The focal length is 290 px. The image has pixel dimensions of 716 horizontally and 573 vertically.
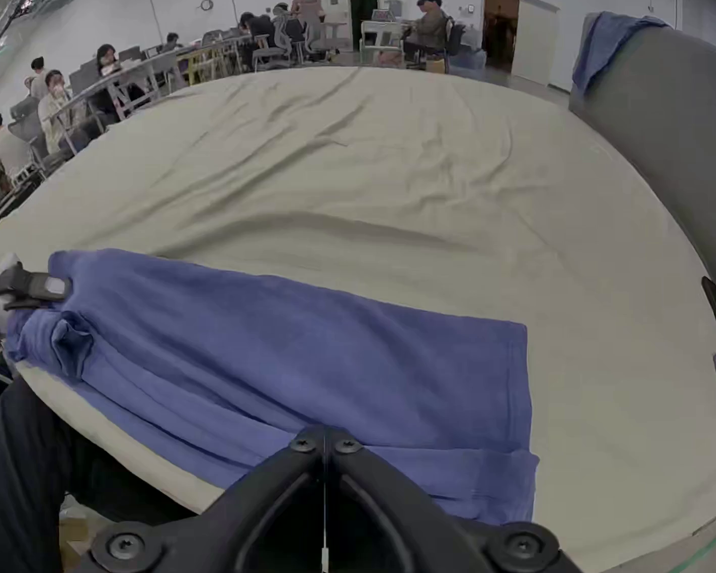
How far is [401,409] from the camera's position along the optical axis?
15.5cm

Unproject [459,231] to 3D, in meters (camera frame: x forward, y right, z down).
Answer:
(0.295, 0.109, -0.059)

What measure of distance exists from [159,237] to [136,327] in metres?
0.17

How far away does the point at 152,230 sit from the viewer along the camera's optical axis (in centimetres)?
30.8

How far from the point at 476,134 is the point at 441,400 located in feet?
1.73

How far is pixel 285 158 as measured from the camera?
0.40 m

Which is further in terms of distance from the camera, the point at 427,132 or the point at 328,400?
the point at 427,132

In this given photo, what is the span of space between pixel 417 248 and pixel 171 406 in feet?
0.81

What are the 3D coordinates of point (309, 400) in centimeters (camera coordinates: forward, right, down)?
(15.5, -2.7, 6.5)

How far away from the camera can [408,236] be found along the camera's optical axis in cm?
28.7

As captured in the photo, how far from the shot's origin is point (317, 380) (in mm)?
162

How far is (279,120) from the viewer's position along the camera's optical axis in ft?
1.73

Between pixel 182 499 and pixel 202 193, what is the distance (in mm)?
372

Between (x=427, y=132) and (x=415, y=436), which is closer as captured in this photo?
(x=415, y=436)

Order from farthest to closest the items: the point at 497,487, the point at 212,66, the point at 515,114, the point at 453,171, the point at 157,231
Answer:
the point at 212,66
the point at 515,114
the point at 453,171
the point at 157,231
the point at 497,487

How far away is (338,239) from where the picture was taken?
28.3 centimetres

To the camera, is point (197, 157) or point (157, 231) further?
point (197, 157)

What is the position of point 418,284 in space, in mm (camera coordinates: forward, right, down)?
(247, 53, -2)

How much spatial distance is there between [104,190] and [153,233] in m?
0.31

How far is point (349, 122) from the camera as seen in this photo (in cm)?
50.3

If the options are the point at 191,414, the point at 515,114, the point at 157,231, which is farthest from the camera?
the point at 515,114

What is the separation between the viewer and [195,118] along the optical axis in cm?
62.5

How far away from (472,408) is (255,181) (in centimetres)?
36.7
